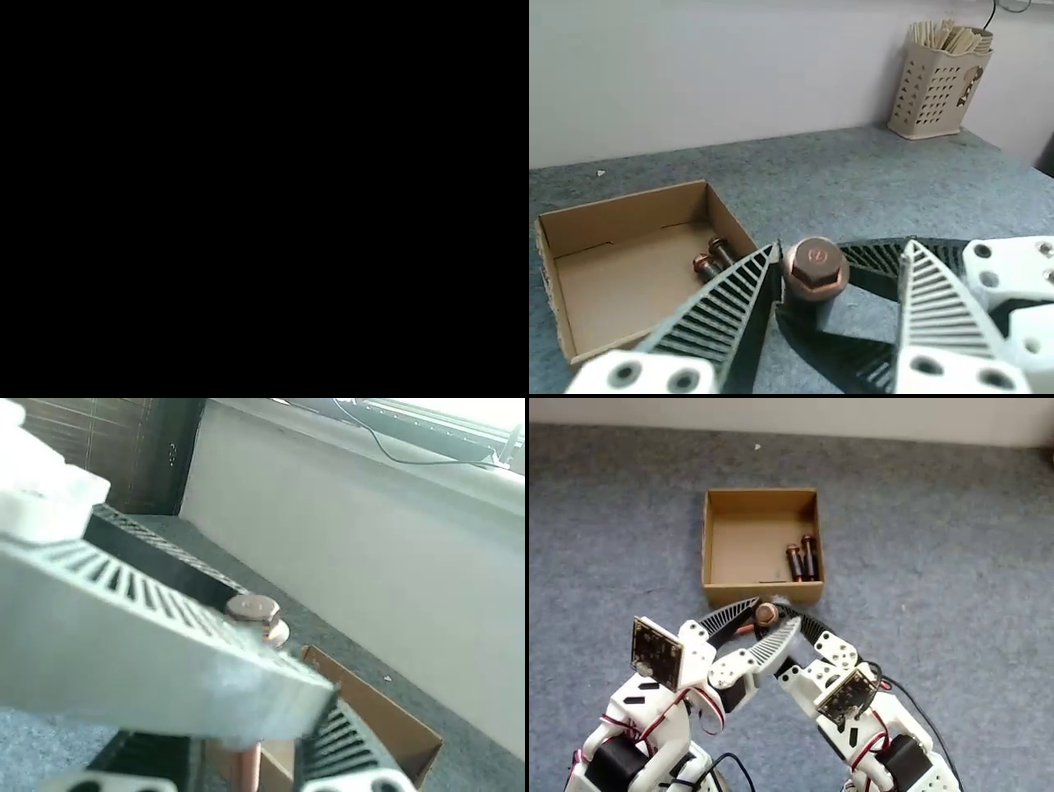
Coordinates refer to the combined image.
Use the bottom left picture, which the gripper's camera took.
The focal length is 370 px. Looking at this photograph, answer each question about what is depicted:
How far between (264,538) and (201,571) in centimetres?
52.4

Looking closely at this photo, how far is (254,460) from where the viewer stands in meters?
0.64

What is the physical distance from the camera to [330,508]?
549 millimetres

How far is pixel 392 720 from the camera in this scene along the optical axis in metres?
0.35

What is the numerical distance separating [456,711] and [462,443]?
0.32m

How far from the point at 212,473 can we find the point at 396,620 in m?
0.44

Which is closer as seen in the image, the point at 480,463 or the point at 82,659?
the point at 82,659

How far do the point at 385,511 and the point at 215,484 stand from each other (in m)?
0.35

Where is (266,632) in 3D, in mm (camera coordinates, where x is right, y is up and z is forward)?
(-1, -10, 102)

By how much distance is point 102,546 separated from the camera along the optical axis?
0.11 metres

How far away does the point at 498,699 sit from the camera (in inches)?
17.00

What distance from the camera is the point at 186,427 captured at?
74.3 centimetres

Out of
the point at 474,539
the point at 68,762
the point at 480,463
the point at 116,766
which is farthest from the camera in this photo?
the point at 474,539

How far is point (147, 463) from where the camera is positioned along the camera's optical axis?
2.413ft

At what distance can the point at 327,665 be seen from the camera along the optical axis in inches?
15.21

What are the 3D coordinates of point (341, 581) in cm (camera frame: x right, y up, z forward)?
(10.2, 2.0, 55.1)

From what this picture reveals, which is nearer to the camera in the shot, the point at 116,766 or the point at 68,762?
the point at 116,766
